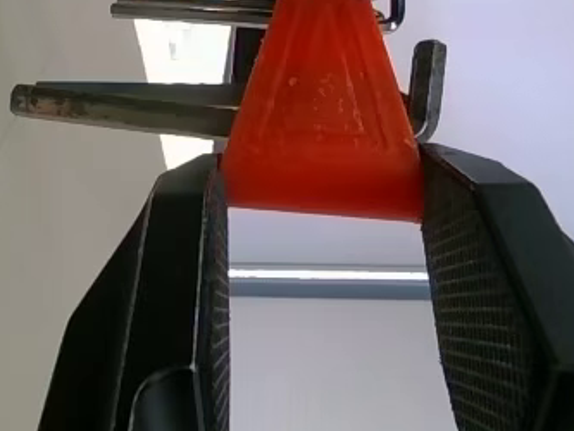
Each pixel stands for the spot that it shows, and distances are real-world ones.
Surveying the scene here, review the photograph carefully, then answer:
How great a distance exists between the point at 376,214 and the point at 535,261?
30 millimetres

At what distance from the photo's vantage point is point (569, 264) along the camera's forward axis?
0.232 ft

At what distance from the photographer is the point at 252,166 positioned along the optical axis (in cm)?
9.4

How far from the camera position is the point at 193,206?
79 mm

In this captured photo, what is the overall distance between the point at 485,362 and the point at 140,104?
72mm

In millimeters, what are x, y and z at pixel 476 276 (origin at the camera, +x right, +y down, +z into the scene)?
(20, 6, 75)

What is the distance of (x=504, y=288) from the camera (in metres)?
0.069

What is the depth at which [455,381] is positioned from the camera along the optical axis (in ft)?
0.268

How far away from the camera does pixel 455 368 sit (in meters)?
0.082

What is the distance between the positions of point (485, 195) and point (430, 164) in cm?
1.8

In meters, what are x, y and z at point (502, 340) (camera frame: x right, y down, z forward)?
(0.020, 0.012, 0.069)

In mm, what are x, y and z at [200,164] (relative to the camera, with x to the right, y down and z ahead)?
(-12, -7, 93)

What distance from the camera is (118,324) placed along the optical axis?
0.064m

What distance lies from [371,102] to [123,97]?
0.044 metres

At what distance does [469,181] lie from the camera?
0.266 ft

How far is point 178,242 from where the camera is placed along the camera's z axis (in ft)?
0.235
